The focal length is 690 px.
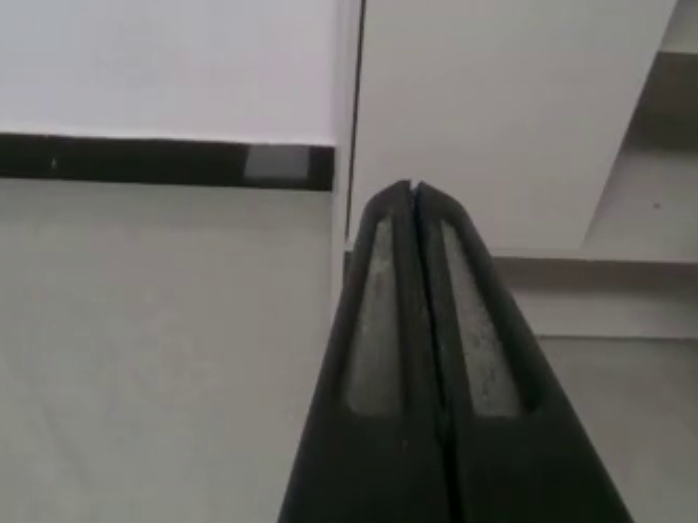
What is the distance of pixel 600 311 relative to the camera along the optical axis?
0.87 m

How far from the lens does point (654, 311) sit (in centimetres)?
88.1

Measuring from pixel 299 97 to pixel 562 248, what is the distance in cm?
39.5

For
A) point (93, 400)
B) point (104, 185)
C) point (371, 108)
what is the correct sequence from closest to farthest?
point (371, 108) → point (93, 400) → point (104, 185)

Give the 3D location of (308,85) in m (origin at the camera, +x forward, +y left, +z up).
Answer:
(0.894, 0.054, 0.233)

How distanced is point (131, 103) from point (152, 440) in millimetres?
444

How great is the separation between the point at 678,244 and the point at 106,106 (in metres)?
0.73

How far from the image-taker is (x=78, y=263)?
2.861ft

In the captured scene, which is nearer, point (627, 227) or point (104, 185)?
point (627, 227)

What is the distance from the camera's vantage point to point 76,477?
27.03 inches

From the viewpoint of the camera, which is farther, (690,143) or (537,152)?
(690,143)

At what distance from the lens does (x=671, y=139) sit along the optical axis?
89.3 centimetres

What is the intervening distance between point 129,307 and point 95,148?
0.825 ft

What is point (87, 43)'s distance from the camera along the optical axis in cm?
84.8

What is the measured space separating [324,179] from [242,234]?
143 mm

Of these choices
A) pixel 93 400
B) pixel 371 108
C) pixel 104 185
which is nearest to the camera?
pixel 371 108

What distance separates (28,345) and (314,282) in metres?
0.34

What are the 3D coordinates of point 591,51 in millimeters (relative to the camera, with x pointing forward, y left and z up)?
(580, -209, 181)

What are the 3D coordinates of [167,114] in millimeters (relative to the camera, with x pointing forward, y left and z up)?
(918, 245, 199)

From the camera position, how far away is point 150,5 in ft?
2.69

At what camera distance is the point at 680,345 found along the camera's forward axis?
86.3cm

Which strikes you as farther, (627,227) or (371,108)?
(627,227)

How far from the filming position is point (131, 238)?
2.960 ft
